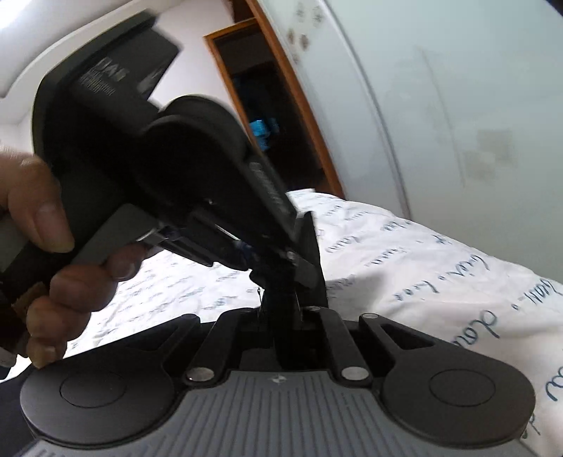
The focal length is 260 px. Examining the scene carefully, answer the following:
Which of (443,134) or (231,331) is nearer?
(231,331)

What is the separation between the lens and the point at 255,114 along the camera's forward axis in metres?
2.779

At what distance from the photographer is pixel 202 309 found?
287 mm

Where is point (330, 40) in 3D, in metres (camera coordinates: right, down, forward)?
(0.167, -0.682, 0.716)

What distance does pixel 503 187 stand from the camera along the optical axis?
0.333m

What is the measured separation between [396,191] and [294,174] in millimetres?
2437

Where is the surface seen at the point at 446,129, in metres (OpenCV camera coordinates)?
(0.332, -0.221, 0.430)

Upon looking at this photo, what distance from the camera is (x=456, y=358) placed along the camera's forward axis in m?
0.055

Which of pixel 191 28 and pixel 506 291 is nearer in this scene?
pixel 506 291

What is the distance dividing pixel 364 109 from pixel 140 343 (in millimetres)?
903

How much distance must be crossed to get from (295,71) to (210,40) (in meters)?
1.650

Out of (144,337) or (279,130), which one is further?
(279,130)

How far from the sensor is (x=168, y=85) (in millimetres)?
2238

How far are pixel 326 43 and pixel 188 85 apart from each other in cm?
207.8

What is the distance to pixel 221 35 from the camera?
2180 mm

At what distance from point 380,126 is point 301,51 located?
703 millimetres

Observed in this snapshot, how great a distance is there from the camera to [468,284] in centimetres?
14.4

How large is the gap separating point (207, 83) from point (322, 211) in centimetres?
259.6

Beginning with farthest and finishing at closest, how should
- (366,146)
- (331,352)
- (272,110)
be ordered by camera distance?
(272,110)
(366,146)
(331,352)

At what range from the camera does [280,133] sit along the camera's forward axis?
10.144ft

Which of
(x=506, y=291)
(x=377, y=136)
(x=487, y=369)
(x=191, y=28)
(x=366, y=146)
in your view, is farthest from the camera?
(x=191, y=28)

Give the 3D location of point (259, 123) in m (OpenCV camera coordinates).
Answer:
(-0.252, -1.296, 2.786)

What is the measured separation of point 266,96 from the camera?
2942mm
